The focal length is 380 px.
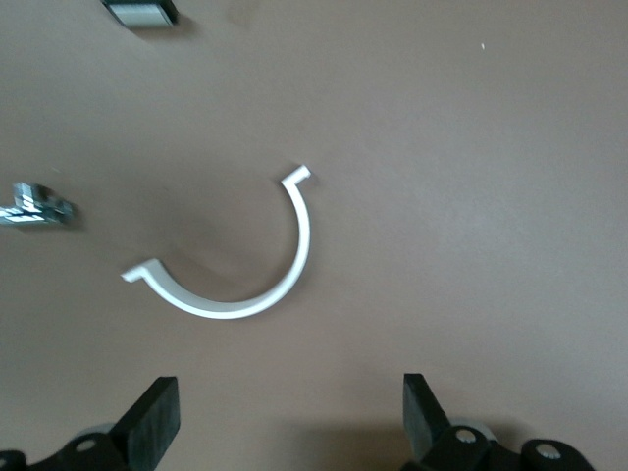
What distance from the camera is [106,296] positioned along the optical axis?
1.211ft

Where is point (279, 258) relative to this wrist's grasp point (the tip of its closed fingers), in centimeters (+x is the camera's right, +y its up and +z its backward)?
(-2.6, 4.4, -20.2)

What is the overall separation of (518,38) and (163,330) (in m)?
0.43

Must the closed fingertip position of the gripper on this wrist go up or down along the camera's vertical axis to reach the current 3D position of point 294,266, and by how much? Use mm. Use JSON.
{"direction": "up", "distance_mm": 38}

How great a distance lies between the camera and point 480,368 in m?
0.39

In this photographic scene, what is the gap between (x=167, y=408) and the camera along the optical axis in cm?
13.9

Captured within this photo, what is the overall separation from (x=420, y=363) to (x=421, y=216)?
15.2cm

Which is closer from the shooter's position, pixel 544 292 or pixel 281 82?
pixel 281 82

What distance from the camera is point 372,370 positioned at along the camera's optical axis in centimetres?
39.0

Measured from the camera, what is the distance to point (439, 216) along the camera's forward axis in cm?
36.3

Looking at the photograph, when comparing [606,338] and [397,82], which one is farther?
[606,338]

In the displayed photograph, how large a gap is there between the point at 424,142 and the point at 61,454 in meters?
0.34

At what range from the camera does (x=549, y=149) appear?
0.35 meters

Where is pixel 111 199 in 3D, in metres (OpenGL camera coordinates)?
(-0.192, 0.038, -0.353)

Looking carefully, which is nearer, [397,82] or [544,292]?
[397,82]

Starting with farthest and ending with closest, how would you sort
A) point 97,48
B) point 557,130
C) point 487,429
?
point 487,429 → point 557,130 → point 97,48

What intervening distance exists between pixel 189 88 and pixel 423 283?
0.931 ft

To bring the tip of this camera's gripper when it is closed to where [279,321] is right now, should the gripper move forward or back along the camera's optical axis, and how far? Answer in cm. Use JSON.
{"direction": "forward", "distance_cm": 21.4}

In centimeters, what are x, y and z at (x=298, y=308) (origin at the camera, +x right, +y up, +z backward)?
(-1.8, -6.8, -37.6)

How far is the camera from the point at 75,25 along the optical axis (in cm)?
32.6

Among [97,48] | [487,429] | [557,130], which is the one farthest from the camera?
[487,429]

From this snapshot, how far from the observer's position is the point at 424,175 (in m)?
0.36

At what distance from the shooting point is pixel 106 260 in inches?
14.28

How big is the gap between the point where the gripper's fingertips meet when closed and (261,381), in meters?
0.24

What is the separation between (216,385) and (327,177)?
9.39 inches

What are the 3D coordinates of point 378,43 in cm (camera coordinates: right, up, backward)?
(5.4, 17.4, -33.5)

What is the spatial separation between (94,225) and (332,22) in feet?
0.94
